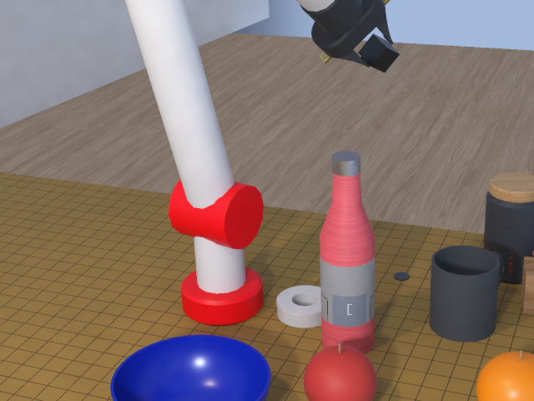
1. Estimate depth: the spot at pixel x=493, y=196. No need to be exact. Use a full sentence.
The distance from the camera to the spot at pixel x=493, y=196 comes out to 117 cm.
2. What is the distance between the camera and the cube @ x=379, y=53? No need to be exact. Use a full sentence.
The z-distance from the camera to the cube @ x=379, y=53 is 134 cm.
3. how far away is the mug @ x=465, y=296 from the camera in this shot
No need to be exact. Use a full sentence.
The range from the camera to the mug @ x=465, y=296 is 105 cm.
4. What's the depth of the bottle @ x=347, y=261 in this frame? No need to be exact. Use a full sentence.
The depth of the bottle @ x=347, y=261 is 101 cm.
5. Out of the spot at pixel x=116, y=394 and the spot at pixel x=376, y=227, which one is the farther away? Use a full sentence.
For the spot at pixel x=116, y=394 versus the spot at pixel x=376, y=227, the deeper object is the spot at pixel x=376, y=227.
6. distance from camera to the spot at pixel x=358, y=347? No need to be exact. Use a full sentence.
Relative to the camera, the spot at pixel x=358, y=347 sits at a depth of 105 cm.
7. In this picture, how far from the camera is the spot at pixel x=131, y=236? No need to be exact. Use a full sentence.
From the lens, the spot at pixel x=131, y=236 is about 137 cm away.
